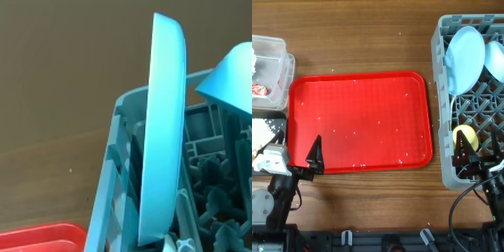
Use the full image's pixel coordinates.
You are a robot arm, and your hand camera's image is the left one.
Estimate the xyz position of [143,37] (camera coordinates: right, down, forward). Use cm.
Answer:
(2.4, -13.5, 57.9)

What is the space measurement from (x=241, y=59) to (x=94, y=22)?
354 mm

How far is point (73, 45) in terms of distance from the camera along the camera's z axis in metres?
0.590

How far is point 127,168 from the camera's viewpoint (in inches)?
14.27

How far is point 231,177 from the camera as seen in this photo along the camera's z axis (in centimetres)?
39.5

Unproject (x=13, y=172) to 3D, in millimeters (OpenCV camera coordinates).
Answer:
(-186, 77, 583)

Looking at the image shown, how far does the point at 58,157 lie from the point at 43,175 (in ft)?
0.169

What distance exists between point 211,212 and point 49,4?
0.393 m

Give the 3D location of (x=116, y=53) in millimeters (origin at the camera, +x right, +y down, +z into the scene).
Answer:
(-17, -113, 592)

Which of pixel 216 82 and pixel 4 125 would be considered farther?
pixel 4 125

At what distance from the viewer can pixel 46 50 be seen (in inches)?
23.43

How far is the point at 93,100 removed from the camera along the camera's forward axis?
2.055 feet

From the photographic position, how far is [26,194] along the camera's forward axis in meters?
0.511

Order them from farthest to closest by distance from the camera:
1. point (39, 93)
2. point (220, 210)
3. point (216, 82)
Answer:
point (39, 93) → point (220, 210) → point (216, 82)

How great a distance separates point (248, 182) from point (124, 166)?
0.356ft

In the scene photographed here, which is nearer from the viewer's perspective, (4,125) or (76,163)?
(76,163)

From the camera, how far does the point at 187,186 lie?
33.1 centimetres

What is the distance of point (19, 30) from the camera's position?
1.912 feet

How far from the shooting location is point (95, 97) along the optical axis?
623mm

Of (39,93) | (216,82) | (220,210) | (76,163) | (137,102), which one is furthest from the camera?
(39,93)

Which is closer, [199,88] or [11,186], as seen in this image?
[199,88]

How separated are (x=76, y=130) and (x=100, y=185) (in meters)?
0.368

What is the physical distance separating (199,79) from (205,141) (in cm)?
7.7
